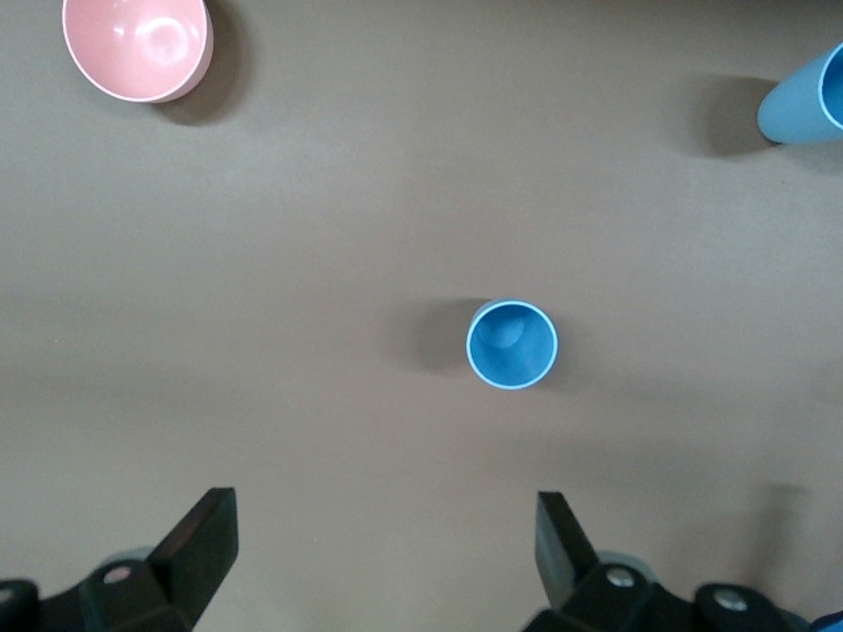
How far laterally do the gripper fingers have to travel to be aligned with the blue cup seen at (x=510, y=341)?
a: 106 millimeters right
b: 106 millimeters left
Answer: a: 106 millimeters right
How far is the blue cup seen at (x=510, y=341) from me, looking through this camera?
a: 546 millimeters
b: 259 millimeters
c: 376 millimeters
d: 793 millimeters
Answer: a: 546 millimeters
